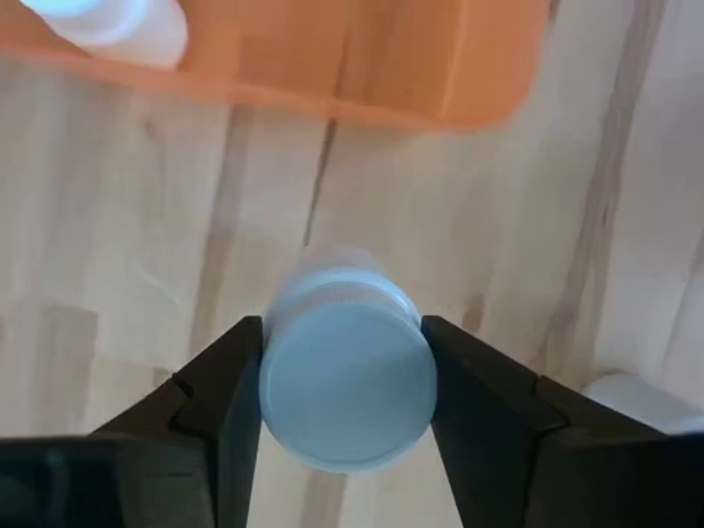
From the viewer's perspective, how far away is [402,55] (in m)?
0.21

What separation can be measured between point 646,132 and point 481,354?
18.8cm

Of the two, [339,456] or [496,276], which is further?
[496,276]

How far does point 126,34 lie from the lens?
0.497 feet

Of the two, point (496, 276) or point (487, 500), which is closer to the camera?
point (487, 500)

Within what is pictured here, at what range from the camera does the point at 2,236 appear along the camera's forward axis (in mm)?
203

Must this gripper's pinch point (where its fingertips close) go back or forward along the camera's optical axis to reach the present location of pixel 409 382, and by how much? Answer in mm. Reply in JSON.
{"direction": "back", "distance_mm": 18}

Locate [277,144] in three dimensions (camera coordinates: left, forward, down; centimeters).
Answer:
(3.3, 20.9, -5.3)

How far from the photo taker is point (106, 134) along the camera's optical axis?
20.2cm

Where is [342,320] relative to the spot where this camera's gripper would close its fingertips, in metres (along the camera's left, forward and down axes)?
(0.002, -0.020, -0.008)

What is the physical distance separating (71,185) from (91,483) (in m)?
0.21

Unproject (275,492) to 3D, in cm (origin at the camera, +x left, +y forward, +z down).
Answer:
(3.8, 22.7, 11.0)

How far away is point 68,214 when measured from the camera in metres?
0.20

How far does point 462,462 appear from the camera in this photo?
86 mm

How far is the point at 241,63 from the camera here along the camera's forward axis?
0.667ft

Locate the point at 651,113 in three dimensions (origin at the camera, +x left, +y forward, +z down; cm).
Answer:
(-13.1, 22.1, -6.6)

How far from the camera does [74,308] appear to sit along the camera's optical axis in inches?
8.27

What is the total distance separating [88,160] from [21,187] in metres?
0.03

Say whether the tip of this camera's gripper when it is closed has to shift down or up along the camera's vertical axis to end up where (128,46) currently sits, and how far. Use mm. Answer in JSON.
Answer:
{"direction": "up", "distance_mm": 95}

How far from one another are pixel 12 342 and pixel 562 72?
0.914 ft

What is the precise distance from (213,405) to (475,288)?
0.575 ft

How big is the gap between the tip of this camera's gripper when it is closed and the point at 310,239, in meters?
0.11

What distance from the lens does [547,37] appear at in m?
0.21

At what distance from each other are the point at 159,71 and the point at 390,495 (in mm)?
220
